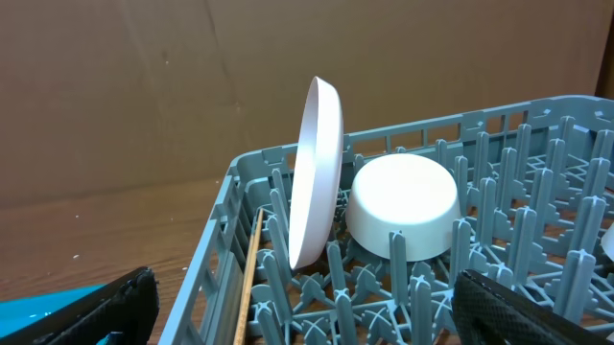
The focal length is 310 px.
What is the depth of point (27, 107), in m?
0.605
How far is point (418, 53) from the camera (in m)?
0.550
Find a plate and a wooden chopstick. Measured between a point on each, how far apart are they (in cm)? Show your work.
Plate: pixel (317, 168), depth: about 21.8 cm
Wooden chopstick: pixel (251, 273), depth: about 32.7 cm
Difference across the image: about 12.7 cm
Depth difference = 32.7 - 21.8 = 10.9 cm
Distance = sqrt(difference across the image^2 + depth difference^2) = sqrt(12.7^2 + 10.9^2) = 16.7 cm
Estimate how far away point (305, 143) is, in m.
0.381
